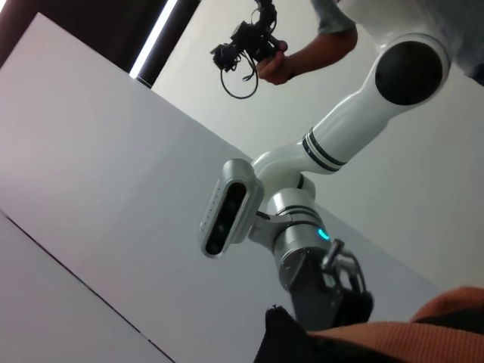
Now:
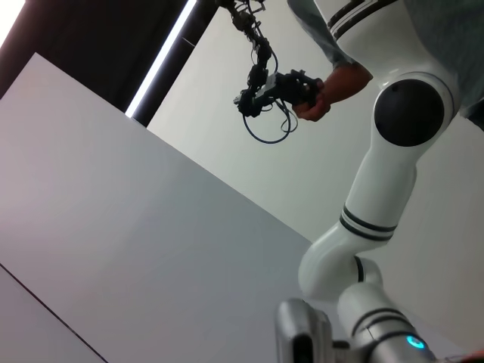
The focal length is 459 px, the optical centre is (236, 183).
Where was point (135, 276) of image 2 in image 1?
[143, 233]
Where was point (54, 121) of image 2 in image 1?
[59, 82]
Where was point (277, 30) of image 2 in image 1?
out of view
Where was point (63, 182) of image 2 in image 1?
[71, 143]
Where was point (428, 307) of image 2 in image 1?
[431, 262]
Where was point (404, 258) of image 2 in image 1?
[408, 215]
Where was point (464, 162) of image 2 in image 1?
[473, 119]
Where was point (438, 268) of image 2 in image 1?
[442, 224]
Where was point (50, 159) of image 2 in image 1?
[57, 120]
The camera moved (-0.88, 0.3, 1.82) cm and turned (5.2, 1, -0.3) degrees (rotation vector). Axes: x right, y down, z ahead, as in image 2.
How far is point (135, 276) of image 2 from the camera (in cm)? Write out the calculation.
Same point in image 1: (143, 233)
Lens distortion: small
Without the rotation = (143, 233) rotated by (-5.2, -1, 0.3) degrees = (133, 275)
Parallax in x = 133 - 135 = -2 px, too small to triangulate
Depth by eye: about 88.7 cm
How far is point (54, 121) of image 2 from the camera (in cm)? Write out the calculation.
Same point in image 1: (59, 82)
Lens distortion: small
Without the rotation = (59, 82) rotated by (-5.2, -1, 0.3) degrees = (53, 123)
Parallax in y = 123 - 121 = 2 px, too small to triangulate
Depth by eye: about 99.9 cm
